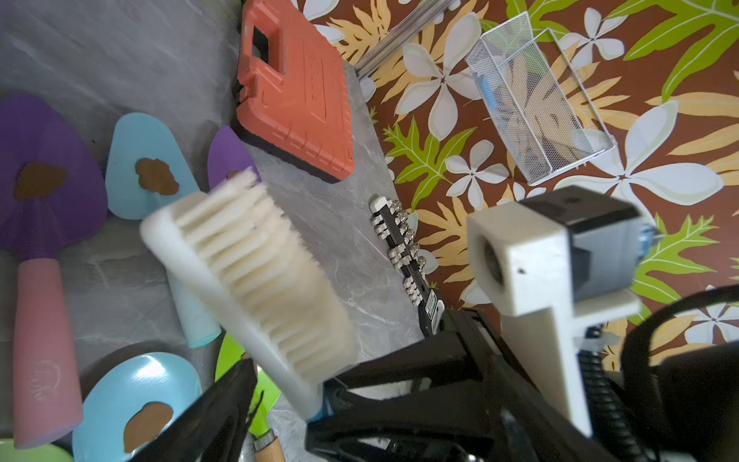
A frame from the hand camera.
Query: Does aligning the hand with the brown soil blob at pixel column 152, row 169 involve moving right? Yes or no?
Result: No.
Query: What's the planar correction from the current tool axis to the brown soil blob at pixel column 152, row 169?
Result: Left 20.0cm / up 2.6cm.
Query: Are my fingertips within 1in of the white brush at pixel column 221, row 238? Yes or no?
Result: No.
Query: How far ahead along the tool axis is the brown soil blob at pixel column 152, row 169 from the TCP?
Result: 17.6cm.
